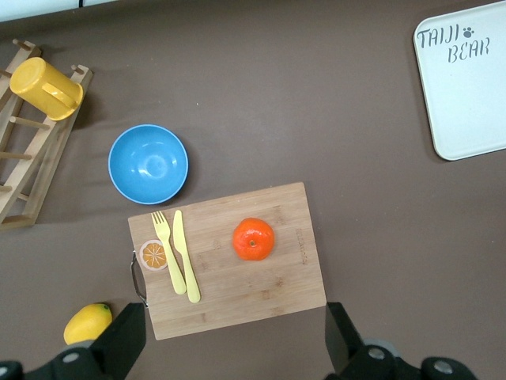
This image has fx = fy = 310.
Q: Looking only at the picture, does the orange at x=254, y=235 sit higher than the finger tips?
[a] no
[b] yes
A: b
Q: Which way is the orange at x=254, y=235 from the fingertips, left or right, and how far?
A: 0.7 cm to the right
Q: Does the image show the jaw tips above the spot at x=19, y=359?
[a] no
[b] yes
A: b
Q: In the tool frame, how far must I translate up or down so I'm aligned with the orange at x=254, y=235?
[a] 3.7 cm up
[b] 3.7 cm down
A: b
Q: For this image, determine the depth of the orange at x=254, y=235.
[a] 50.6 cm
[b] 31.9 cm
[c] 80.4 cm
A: a
